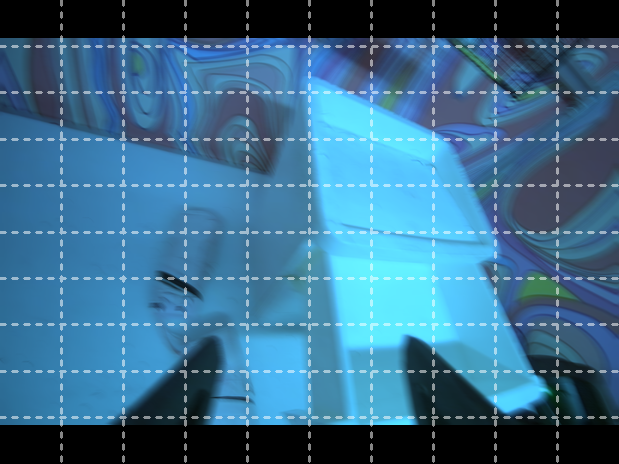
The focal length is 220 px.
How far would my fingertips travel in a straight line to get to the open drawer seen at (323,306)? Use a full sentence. Measured at the fingertips, my distance to the open drawer seen at (323,306) is 8.2 cm.
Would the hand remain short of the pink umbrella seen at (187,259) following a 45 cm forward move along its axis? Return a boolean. false
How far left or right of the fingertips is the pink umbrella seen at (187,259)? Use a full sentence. Lining my fingers up with the pink umbrella seen at (187,259) takes a sideways move of 18.2 cm to the left.
